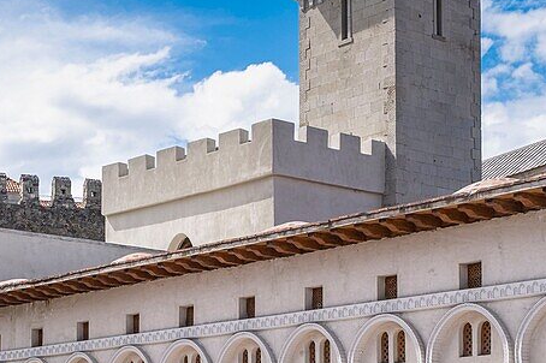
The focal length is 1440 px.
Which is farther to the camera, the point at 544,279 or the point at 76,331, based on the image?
the point at 76,331

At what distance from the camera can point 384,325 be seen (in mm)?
20464

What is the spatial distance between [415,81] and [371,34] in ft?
5.22

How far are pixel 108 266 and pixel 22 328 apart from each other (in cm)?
447

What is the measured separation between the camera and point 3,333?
28.9 metres

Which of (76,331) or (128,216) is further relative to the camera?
(128,216)

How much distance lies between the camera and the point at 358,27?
3589 cm

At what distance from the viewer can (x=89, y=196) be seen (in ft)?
186

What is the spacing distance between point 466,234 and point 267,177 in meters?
12.4

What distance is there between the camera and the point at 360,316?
68.0 feet

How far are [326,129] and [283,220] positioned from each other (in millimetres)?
5053

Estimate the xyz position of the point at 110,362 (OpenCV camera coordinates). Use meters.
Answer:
(-2.91, 3.24, 25.66)

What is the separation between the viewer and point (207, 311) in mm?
23784

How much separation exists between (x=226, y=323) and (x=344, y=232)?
3.54 metres

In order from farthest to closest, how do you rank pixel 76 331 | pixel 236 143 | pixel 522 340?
pixel 236 143, pixel 76 331, pixel 522 340

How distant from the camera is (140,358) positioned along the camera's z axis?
82.3ft

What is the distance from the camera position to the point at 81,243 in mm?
36686

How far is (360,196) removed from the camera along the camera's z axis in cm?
3396

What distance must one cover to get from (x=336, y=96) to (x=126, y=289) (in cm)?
1216

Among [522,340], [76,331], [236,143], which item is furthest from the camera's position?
[236,143]

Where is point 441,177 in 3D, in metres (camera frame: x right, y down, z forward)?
(4.05, -0.09, 35.24)

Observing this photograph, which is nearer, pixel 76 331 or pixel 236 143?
pixel 76 331

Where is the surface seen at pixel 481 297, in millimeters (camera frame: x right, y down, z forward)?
(2705, 1515, 19026)
